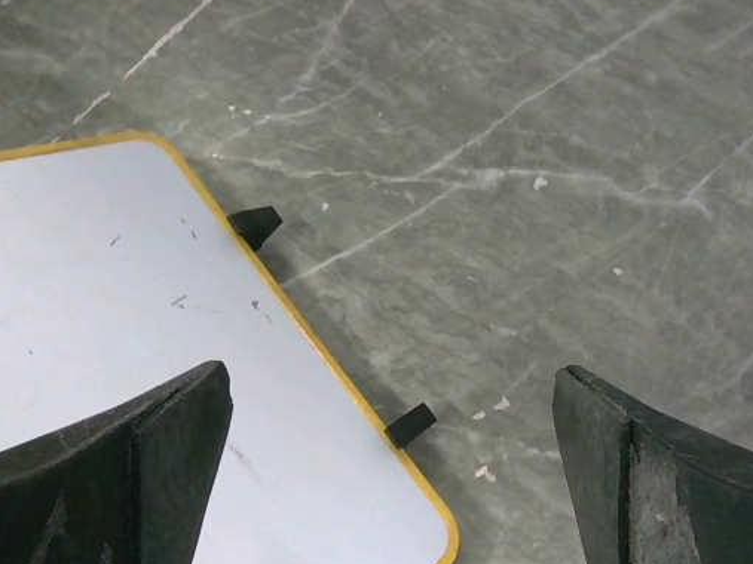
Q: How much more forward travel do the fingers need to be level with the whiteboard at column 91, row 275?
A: 0.106 meters
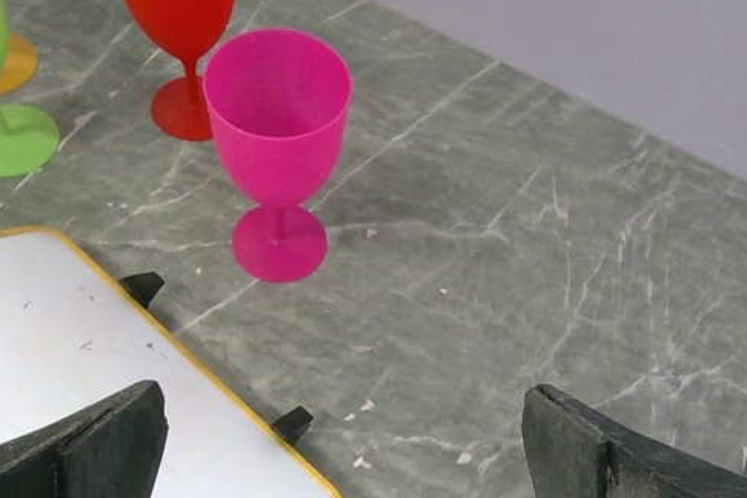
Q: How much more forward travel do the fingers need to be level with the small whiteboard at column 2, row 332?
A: 0.132 meters
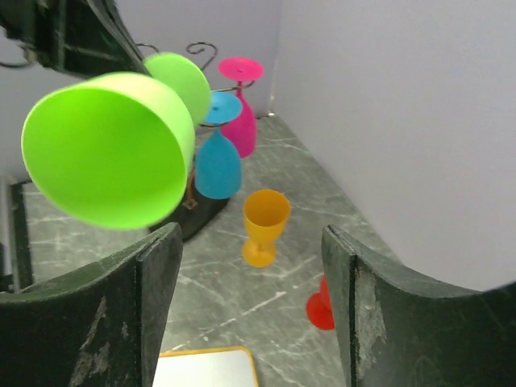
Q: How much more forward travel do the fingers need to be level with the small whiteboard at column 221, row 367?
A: 0.019 meters
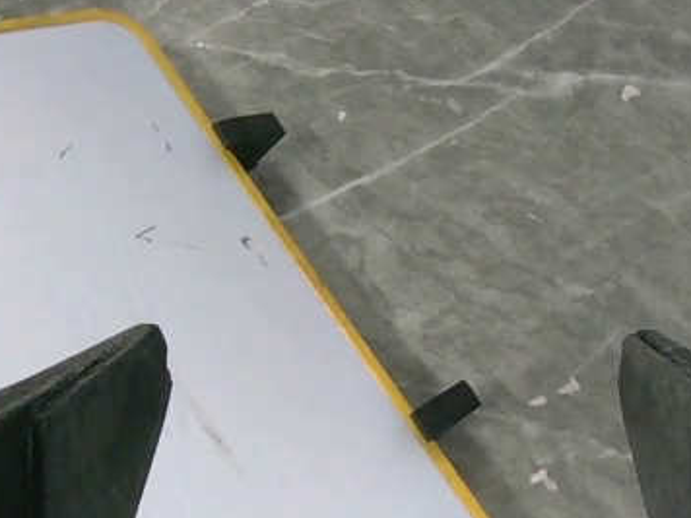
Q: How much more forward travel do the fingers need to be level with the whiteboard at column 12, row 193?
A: 0.108 meters
